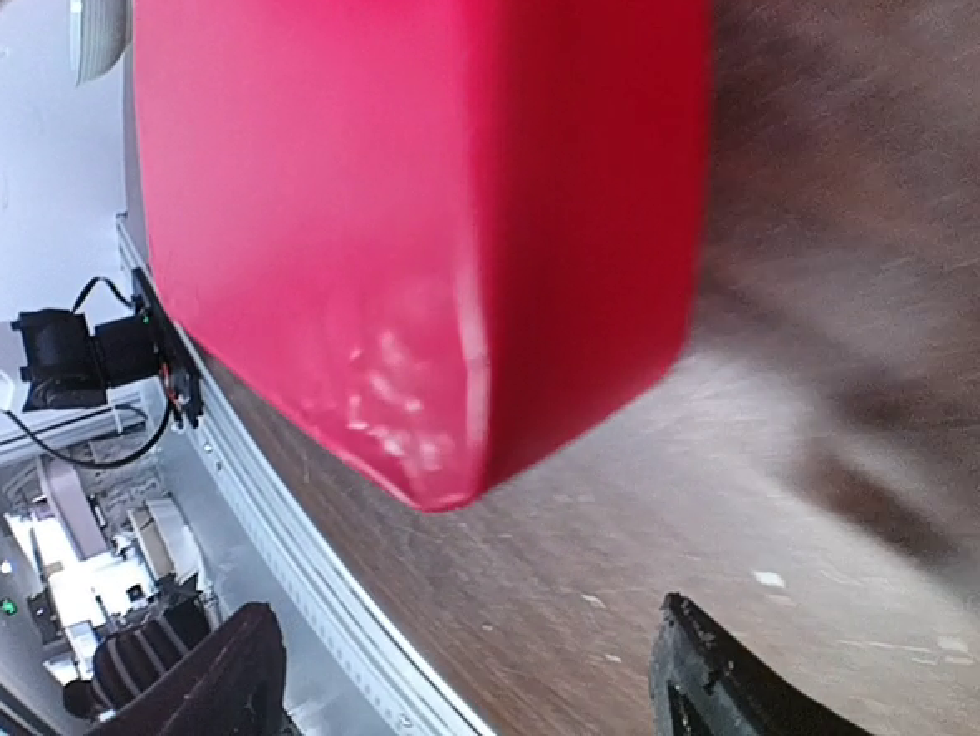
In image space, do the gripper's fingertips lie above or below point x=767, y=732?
Above
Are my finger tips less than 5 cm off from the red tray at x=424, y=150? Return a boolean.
False
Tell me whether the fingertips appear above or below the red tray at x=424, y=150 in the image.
Below
